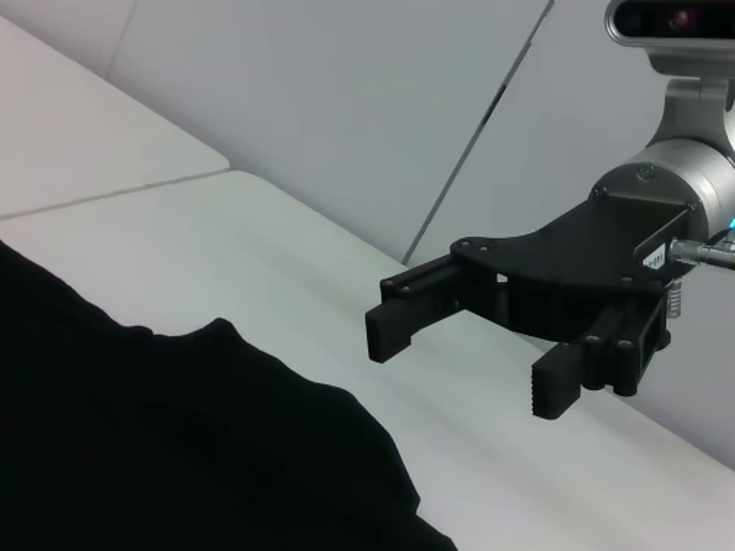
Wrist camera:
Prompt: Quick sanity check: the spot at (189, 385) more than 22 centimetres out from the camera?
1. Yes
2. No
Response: 1

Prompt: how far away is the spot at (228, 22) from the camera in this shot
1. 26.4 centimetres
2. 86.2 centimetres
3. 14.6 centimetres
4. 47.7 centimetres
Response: 2

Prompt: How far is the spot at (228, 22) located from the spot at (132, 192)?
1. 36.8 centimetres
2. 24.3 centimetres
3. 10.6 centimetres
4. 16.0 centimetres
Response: 2

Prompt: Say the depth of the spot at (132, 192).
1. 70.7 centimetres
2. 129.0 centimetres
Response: 1

